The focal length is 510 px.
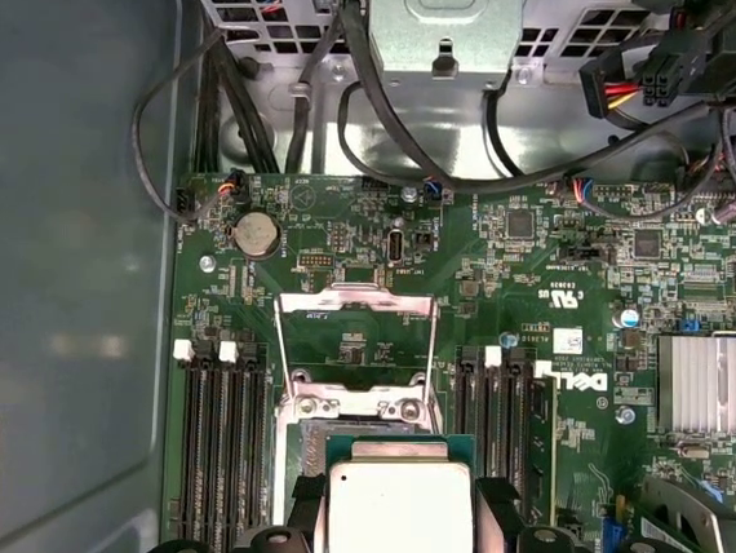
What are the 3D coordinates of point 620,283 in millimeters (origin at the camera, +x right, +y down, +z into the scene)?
(116, 3, 233)

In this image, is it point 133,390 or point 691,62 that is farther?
point 133,390

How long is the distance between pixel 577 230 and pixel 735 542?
5.27 inches

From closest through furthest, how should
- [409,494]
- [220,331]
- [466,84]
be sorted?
1. [409,494]
2. [466,84]
3. [220,331]

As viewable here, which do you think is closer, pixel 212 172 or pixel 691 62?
pixel 691 62

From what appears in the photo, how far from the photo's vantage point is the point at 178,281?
0.24 metres

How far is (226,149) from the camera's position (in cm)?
26.5

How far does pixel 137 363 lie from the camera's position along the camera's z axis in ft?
0.70

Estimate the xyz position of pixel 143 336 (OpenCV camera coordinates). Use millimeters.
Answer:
(-97, 26, 221)

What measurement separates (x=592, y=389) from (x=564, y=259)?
0.06 meters

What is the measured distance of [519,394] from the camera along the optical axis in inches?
8.90

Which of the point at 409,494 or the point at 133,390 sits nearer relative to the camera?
the point at 409,494

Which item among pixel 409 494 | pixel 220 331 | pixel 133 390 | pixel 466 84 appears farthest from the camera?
pixel 220 331

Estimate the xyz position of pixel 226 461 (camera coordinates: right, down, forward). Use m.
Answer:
(-0.065, 0.085, 0.230)

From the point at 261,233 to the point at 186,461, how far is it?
0.11 m

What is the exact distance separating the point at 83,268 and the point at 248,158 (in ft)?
0.37

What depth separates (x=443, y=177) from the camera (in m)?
0.22

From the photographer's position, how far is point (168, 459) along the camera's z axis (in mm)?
232

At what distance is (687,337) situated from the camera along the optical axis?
224mm

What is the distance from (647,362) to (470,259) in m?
0.09

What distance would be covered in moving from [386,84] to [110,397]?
6.08 inches

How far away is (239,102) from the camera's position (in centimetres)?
25.9

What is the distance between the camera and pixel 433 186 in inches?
8.67
